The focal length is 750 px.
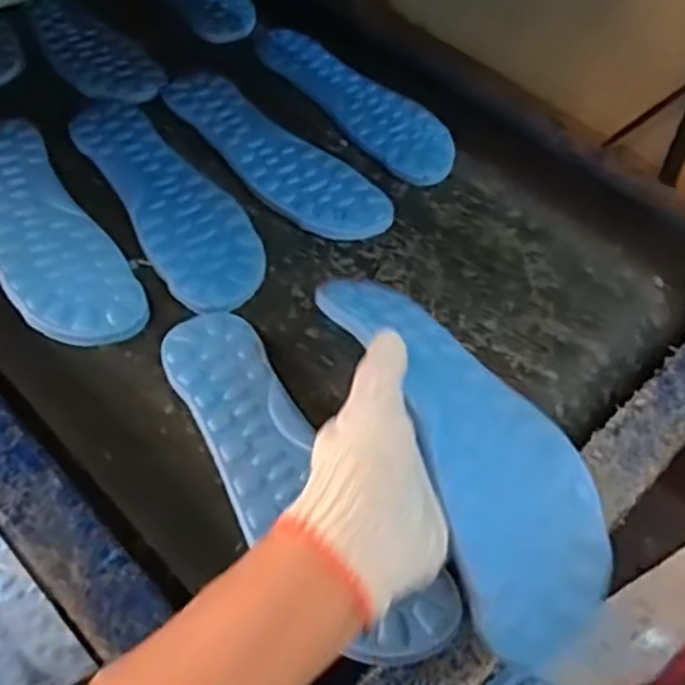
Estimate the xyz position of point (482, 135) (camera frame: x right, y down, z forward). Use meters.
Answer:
(0.132, -0.196, 0.709)

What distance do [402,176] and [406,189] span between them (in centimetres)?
1.3

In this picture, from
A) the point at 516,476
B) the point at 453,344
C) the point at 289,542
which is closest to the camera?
the point at 289,542

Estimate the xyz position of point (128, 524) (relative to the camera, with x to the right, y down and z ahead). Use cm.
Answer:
(-12.3, 10.4, 42.9)

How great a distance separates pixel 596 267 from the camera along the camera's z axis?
0.608 m

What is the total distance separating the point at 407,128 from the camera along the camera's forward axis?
69.7 centimetres

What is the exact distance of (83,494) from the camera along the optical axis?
0.437 meters

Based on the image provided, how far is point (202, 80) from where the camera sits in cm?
72.3

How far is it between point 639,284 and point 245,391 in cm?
33.9

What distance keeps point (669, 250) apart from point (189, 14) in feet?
1.764

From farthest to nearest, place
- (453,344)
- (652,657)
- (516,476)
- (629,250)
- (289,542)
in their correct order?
1. (629,250)
2. (652,657)
3. (453,344)
4. (516,476)
5. (289,542)

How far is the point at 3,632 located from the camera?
2.266 feet

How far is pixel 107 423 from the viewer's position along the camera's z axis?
0.470 metres

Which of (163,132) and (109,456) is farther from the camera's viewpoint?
(163,132)

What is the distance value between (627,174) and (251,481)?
460 millimetres

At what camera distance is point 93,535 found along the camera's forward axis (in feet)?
1.383

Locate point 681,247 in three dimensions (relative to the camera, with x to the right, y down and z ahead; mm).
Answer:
(287, -80, 640)

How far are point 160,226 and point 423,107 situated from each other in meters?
0.288

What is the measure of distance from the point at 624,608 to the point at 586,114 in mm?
441

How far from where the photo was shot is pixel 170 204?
605 millimetres

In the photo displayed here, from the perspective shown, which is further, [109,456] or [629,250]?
[629,250]

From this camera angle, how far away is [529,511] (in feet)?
1.225
